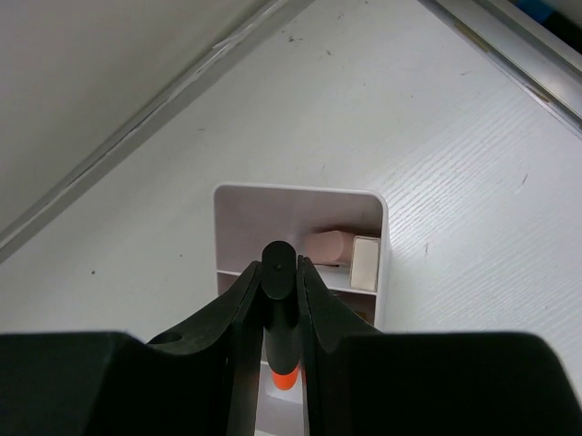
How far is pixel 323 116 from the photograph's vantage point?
0.344 m

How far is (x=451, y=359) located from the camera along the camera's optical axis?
1.24 inches

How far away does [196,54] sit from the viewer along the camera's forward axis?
0.407m

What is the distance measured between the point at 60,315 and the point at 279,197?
0.319 metres

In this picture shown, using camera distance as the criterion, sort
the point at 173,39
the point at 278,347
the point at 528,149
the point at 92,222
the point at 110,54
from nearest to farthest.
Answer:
the point at 278,347
the point at 528,149
the point at 110,54
the point at 173,39
the point at 92,222

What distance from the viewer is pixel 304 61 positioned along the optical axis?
36.4cm

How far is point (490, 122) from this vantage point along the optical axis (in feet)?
0.982

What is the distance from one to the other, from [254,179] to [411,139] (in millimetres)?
147

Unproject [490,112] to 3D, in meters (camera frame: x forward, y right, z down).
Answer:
(0.301, 0.167, -0.088)

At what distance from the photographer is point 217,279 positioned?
214mm

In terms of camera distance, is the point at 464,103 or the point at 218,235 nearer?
the point at 218,235

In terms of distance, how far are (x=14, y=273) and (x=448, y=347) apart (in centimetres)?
50.7

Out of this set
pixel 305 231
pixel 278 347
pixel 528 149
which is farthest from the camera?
pixel 528 149

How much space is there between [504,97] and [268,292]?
0.946 ft

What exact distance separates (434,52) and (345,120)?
0.099m

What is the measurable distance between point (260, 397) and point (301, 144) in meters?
0.222

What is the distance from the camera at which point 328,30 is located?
14.36 inches

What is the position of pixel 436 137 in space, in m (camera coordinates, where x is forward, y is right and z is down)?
(0.310, 0.124, -0.069)

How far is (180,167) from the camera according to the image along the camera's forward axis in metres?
0.379

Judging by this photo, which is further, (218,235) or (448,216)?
(448,216)

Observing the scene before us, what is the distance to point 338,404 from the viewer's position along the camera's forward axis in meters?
0.037

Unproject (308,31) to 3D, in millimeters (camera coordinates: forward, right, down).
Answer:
(371, 18, -191)

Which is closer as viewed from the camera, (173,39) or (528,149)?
(528,149)
